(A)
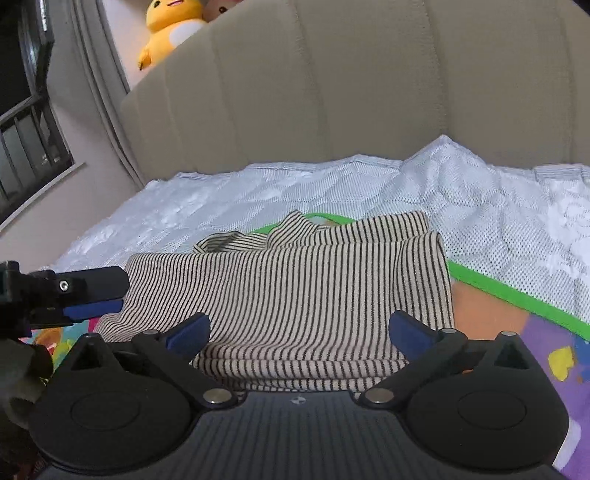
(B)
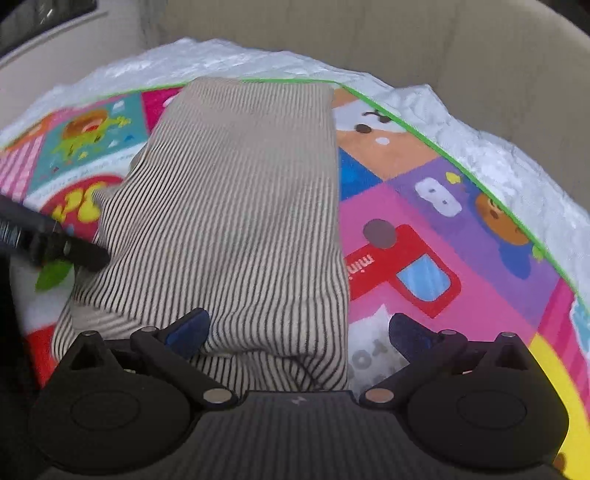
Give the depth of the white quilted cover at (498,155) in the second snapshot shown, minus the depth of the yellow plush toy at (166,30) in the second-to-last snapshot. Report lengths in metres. -0.259 metres
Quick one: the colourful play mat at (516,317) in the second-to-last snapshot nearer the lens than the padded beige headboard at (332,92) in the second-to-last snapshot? yes
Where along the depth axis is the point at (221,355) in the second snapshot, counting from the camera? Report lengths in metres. 0.142 metres
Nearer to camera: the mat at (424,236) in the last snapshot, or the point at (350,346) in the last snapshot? the point at (350,346) in the last snapshot
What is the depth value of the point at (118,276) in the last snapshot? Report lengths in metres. 0.149 metres
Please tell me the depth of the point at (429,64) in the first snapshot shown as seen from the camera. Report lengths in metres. 0.250 metres
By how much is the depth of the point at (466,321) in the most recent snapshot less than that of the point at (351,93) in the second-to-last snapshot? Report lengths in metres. 0.167 metres
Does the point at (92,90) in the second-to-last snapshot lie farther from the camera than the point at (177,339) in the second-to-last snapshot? yes
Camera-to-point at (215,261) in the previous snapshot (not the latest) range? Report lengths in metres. 0.180 metres
